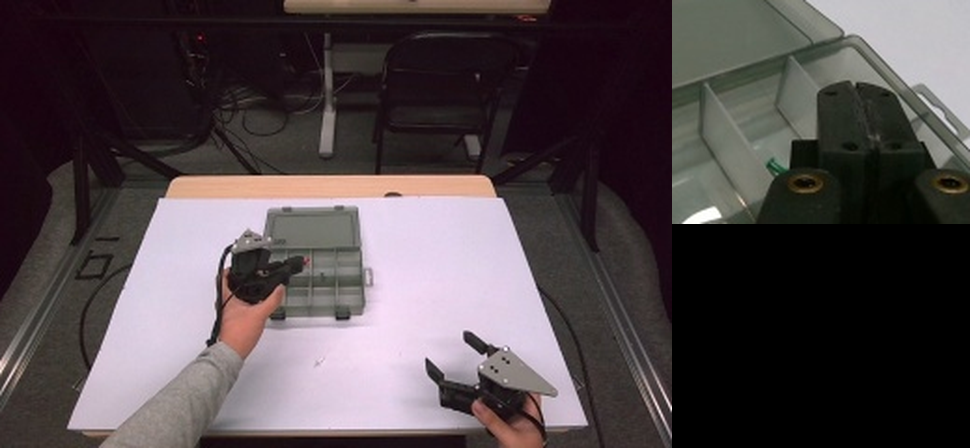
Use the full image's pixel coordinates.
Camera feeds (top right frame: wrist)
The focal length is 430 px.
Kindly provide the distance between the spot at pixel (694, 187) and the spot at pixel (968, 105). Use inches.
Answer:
7.7
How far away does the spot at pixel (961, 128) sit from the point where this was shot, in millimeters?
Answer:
230
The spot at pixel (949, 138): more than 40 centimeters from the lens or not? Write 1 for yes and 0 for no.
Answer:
0
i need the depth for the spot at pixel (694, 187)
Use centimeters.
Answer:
20.7
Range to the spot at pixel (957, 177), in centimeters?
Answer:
7.6
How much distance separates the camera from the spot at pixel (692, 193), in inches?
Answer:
8.1
